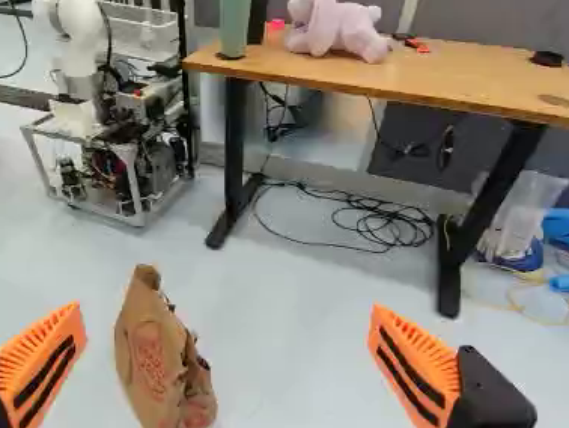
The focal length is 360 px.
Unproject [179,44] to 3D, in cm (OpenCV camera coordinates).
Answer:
(-39.3, -63.1, 134.3)

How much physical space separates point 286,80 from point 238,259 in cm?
69.2

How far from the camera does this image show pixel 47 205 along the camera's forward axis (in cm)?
152.3

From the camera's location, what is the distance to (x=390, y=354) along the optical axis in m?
0.165

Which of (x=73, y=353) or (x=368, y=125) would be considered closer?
(x=73, y=353)

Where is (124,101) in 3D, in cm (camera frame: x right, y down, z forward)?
(-58.6, -41.2, 127.0)

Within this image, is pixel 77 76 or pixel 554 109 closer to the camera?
pixel 554 109

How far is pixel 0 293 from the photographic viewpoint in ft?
3.667

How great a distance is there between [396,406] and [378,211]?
2.989 feet

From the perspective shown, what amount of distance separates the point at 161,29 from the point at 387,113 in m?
0.933

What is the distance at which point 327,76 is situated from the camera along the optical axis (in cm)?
98.1

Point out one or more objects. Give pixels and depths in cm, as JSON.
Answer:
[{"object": "counter", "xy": [470, 92], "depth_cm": 97.5}, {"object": "bag", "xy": [163, 369], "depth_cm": 80.9}]

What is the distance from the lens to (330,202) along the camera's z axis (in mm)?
1761

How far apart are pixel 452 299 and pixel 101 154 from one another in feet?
4.586

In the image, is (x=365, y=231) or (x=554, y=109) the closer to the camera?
(x=554, y=109)

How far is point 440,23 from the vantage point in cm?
135.4

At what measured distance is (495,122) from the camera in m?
1.472

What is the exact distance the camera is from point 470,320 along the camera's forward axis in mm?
1298
